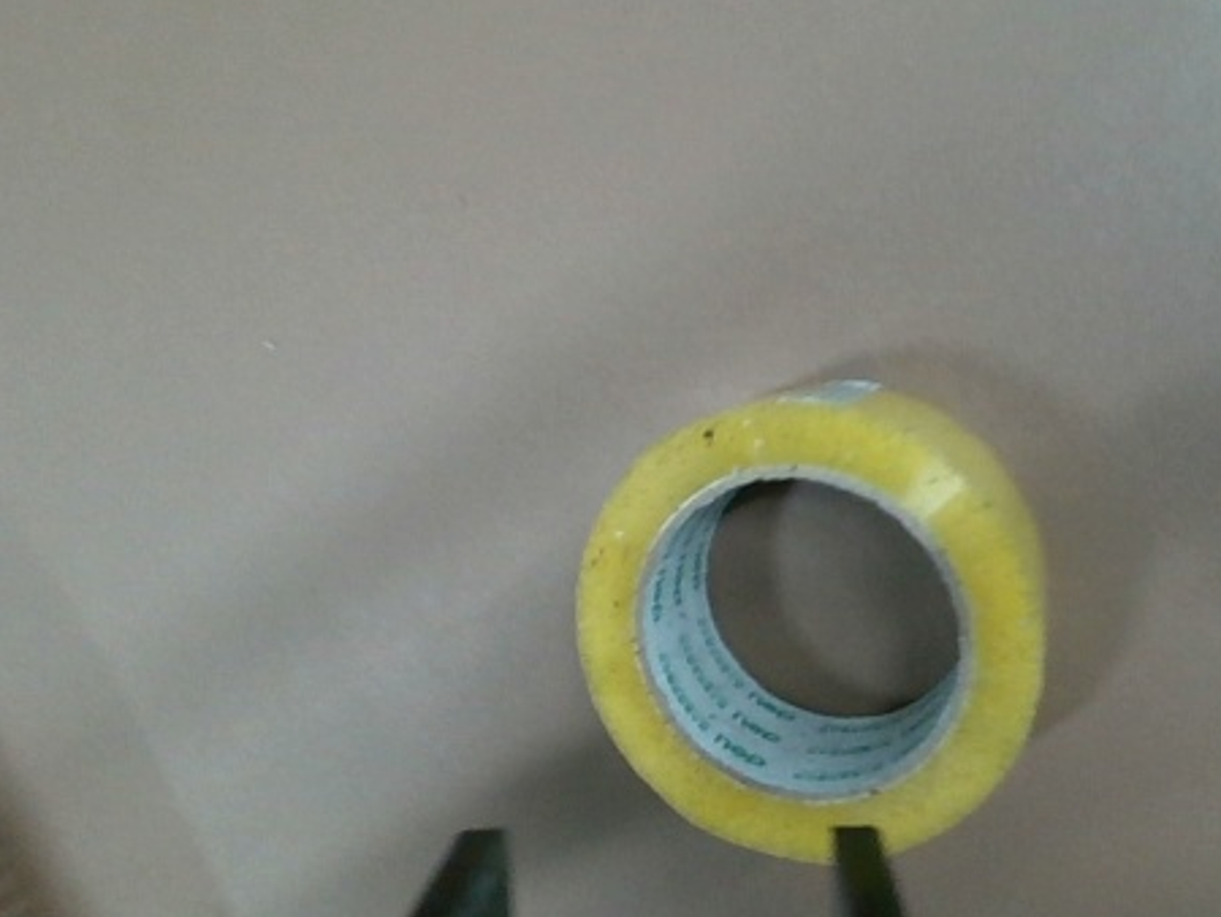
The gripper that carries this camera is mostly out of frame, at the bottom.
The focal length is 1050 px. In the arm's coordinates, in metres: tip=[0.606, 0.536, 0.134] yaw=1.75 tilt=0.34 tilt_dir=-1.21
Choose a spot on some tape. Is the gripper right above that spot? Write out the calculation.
Tape: pixel (766, 771)
Going straight down, the gripper lands at: (842, 643)
Offset right in the picture ≈ -0.008 m
Offset up in the picture ≈ -0.018 m
Picture right, in the arm's axes = (cos(yaw), sin(yaw)) = (cos(1.75), sin(1.75)) = (-0.178, 0.984)
Picture up, in the arm's axes = (-sin(yaw), cos(yaw)) = (-0.984, -0.178)
Move = offset right × picture right + offset up × picture up = -0.008 × (-0.178, 0.984) + (-0.018) × (-0.984, -0.178) = (0.019, -0.005) m
Target = tip + move = (0.606, 0.536) + (0.019, -0.005) = (0.625, 0.531) m
Length of the move = √(0.019² + (-0.005)²) = 0.01965 m
Lined up (within 0.02 m)? 0.01965 < 0.02, so yes
